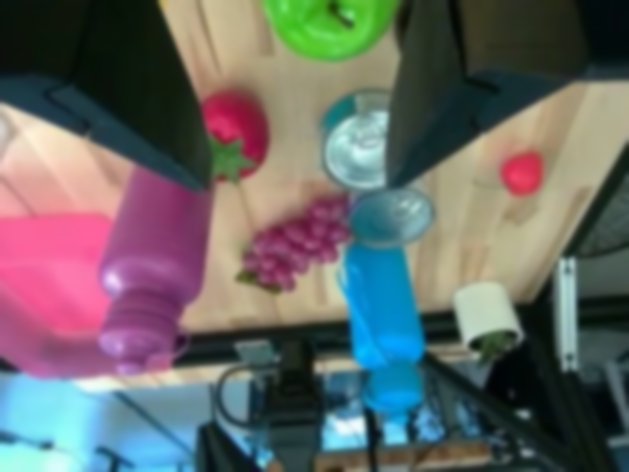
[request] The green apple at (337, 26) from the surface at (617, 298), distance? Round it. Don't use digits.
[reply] sixty-two centimetres
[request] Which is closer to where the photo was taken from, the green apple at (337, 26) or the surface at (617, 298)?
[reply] the green apple at (337, 26)
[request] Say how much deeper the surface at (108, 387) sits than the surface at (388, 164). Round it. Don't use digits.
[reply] sixty-nine centimetres
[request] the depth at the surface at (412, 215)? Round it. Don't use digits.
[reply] forty-two centimetres
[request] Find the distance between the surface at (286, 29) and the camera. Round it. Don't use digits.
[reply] twenty-four centimetres
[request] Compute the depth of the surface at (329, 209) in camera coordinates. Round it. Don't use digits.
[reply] forty-two centimetres
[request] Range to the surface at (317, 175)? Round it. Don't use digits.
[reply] forty-one centimetres
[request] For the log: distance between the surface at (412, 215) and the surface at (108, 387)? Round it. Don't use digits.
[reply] sixty-seven centimetres
